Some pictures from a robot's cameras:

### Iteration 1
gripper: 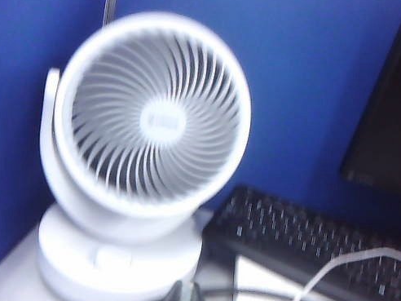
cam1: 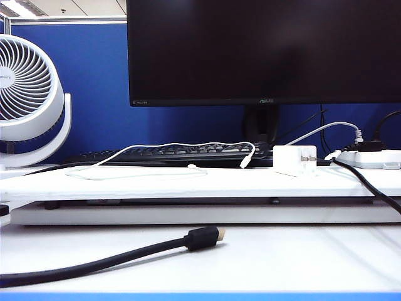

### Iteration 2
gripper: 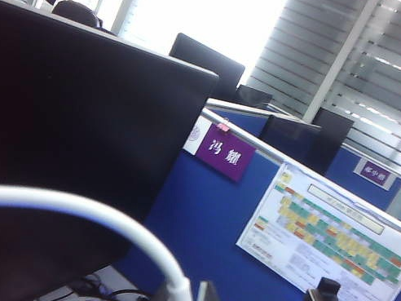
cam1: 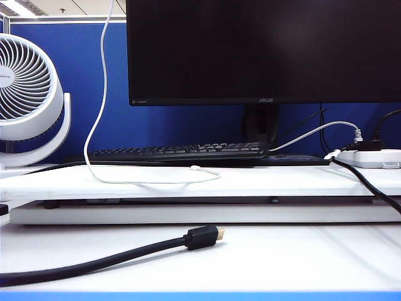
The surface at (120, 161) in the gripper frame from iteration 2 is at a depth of 48.1 cm.
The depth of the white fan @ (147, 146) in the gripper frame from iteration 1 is 41.1 cm.
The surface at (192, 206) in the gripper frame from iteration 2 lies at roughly 82.9 cm from the camera.
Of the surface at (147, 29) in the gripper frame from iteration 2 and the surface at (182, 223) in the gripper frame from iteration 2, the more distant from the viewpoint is the surface at (147, 29) in the gripper frame from iteration 2.
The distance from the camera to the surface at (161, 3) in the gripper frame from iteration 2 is 242.1 cm.
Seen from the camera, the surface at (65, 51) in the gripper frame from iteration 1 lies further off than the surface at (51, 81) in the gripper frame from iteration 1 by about 9.0 cm.
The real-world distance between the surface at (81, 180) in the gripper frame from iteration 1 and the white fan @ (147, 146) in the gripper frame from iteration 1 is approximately 8.0 cm.
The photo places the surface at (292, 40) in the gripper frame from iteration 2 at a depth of 199.1 cm.
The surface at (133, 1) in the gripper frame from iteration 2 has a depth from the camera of 252.6 cm.
